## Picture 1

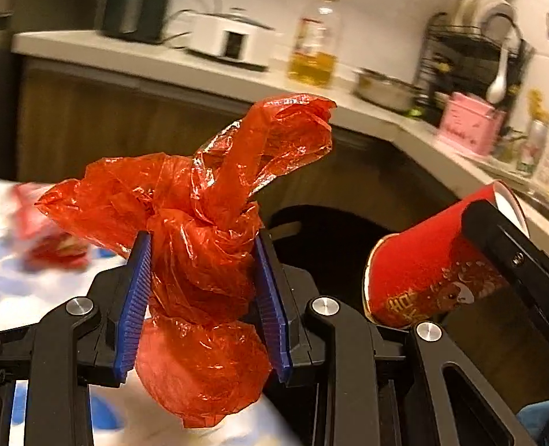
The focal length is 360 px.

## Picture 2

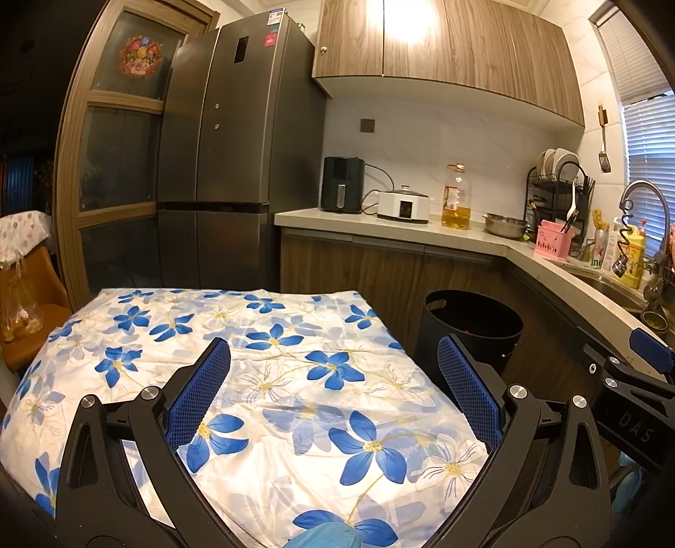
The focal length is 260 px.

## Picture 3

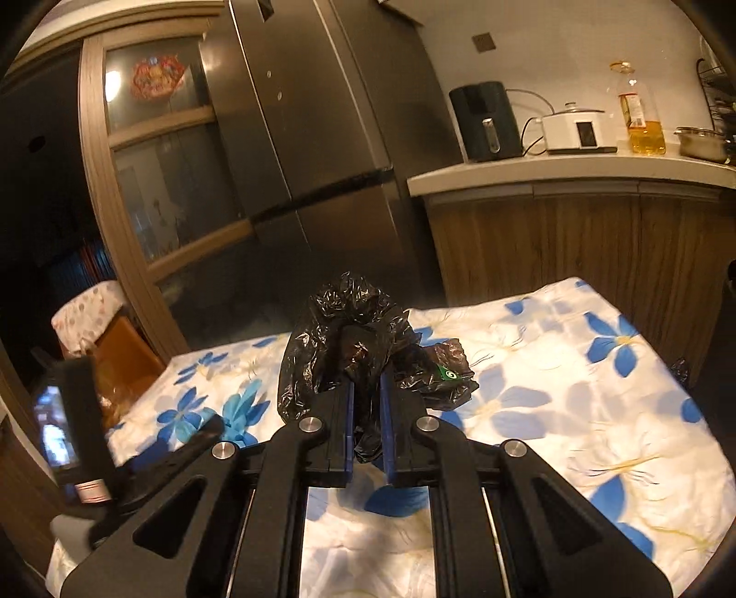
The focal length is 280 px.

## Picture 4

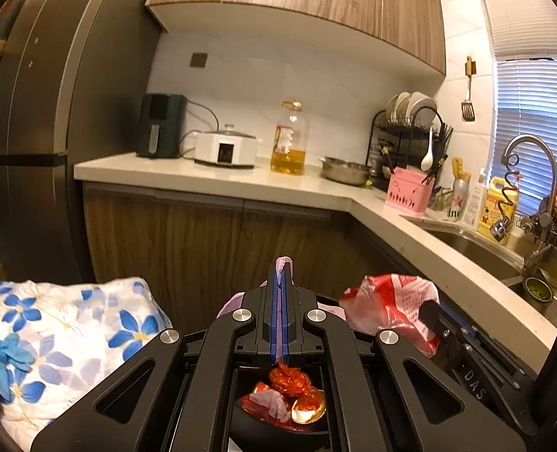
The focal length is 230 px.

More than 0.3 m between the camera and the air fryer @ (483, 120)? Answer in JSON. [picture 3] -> {"estimate": true}
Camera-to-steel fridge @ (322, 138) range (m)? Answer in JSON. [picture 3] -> {"estimate_m": 0.695}
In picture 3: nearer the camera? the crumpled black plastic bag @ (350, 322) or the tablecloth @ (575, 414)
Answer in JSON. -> {"estimate": "crumpled black plastic bag"}
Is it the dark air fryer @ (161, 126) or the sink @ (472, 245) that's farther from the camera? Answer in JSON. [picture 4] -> {"estimate": "dark air fryer"}
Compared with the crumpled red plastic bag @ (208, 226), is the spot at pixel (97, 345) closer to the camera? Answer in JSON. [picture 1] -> {"estimate": true}
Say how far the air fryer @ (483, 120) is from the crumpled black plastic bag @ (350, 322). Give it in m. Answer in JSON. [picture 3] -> {"estimate_m": 0.962}
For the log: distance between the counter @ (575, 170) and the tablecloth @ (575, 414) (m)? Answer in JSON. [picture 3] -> {"estimate_m": 0.580}
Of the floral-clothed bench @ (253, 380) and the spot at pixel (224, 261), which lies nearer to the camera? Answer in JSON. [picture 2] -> {"estimate": "floral-clothed bench @ (253, 380)"}
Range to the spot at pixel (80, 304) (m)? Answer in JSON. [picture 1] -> {"estimate_m": 0.073}
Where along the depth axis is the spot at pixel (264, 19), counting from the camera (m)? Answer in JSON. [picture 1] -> {"estimate_m": 1.146}
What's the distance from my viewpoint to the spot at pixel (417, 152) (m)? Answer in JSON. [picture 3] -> {"estimate_m": 0.800}
